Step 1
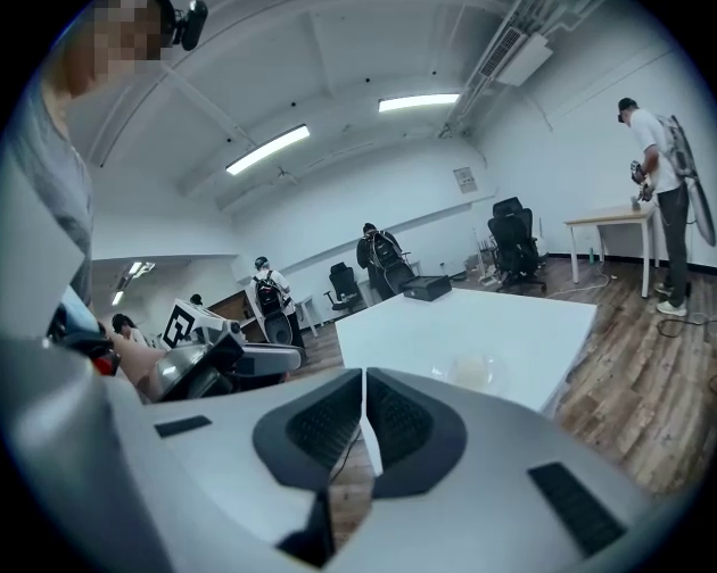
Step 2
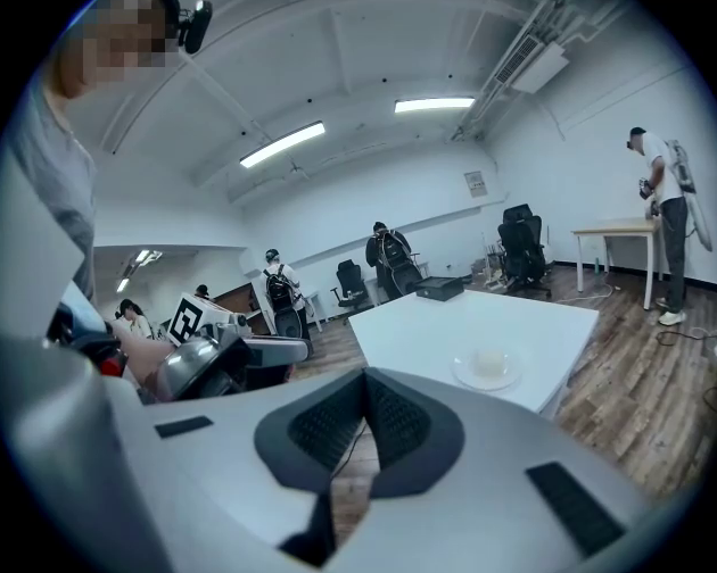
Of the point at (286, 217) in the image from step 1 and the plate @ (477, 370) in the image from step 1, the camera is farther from the point at (286, 217) in the image from step 1.
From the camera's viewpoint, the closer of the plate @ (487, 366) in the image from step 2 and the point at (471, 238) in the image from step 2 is the plate @ (487, 366) in the image from step 2.
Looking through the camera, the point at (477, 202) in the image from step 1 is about 2.99 m away.
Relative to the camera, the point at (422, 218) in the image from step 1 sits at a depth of 3.09 m.
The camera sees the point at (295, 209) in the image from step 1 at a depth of 3.07 m.
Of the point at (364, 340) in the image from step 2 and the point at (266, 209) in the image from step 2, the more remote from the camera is the point at (266, 209) in the image from step 2.
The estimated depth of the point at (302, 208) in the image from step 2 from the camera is 3.11 m.
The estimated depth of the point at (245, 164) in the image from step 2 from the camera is 1.76 m.
